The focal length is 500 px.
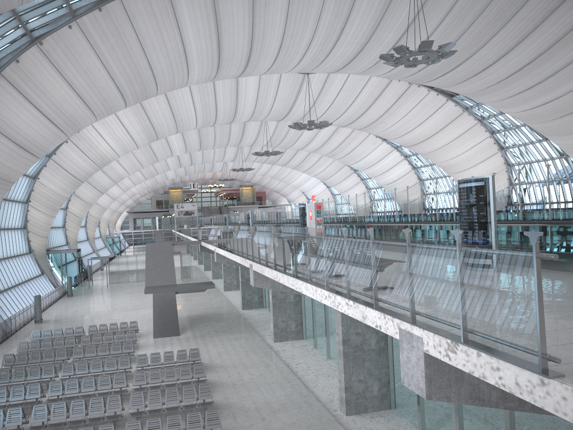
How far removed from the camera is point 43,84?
25559 mm

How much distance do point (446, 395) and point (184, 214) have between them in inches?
1183

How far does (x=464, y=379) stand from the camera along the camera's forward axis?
5.45 metres

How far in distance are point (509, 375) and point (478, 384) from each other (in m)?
1.62

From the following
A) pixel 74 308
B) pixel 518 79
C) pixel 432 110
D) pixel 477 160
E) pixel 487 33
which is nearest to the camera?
pixel 487 33

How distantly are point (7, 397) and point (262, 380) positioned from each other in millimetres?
9098

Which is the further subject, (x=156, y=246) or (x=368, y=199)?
(x=156, y=246)

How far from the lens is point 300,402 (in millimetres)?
16698

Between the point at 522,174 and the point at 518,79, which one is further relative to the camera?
the point at 518,79

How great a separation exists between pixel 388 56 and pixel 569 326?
2275 cm

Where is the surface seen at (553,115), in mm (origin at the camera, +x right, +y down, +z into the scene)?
(20710, -7758, 38544)

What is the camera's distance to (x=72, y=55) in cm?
2511

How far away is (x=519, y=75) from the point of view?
3544 cm

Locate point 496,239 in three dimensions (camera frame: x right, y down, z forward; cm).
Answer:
(172, 20, 407)

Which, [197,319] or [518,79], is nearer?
[197,319]

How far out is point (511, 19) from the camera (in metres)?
30.8

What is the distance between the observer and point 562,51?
108ft

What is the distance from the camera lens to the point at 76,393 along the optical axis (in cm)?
1871

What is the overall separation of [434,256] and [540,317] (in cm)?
144

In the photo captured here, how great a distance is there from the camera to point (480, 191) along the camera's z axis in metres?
9.79

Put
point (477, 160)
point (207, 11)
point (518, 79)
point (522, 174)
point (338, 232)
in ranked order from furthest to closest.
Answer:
point (477, 160) → point (518, 79) → point (207, 11) → point (522, 174) → point (338, 232)

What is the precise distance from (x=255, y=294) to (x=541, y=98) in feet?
84.5

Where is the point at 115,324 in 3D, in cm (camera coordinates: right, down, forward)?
(-948, 607, 2752)
